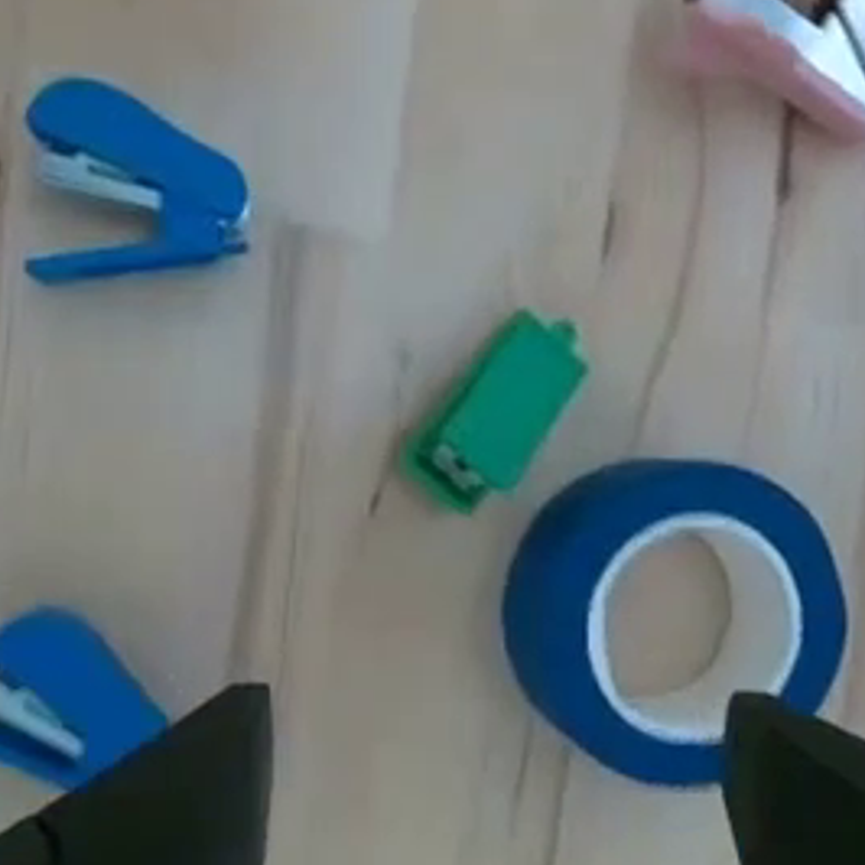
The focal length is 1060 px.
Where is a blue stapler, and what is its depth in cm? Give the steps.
Position in the image: (121, 157)
Edges: (43, 180), (245, 180)
Span in the image = 245 - 43 = 202 px
Physical span ≈ 3.4 cm
Distance from the camera = focal length * physical span / span in the image = 1060 * 3.4 / 202 = 17.8 cm
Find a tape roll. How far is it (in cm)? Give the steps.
Position in the image: (642, 502)
Edges: (540, 708), (808, 513)
Span in the image = sqrt((808 - 540)^2 + (708 - 513)^2) = 331 px
Physical span ≈ 6.1 cm
Distance from the camera = focal length * physical span / span in the image = 1060 * 6.1 / 331 = 19.5 cm
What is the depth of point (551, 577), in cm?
19.0
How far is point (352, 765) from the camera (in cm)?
20.8
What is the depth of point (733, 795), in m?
0.104
